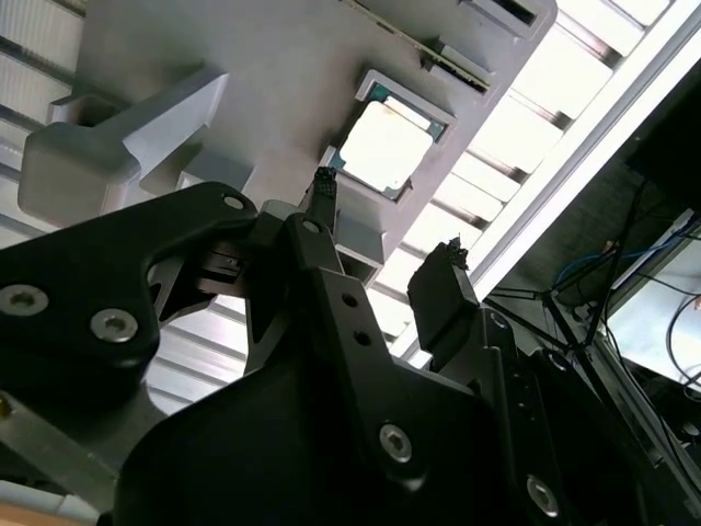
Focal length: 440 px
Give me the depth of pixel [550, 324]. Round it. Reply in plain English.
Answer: Pixel [550, 324] has a depth from the camera of 125 cm.
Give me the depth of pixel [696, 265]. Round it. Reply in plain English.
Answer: Pixel [696, 265] has a depth from the camera of 116 cm.
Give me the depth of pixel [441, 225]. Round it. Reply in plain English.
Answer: Pixel [441, 225] has a depth from the camera of 30 cm.
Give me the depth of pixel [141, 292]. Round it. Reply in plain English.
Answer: Pixel [141, 292] has a depth from the camera of 7 cm.
